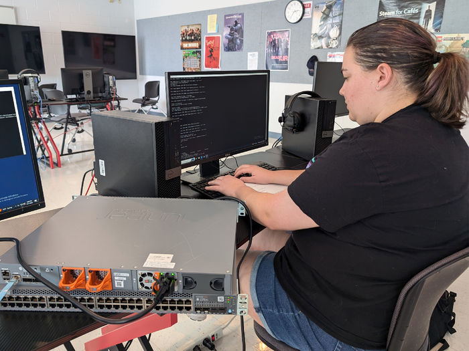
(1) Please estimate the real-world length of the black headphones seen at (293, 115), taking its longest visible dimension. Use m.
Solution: 0.19 m.
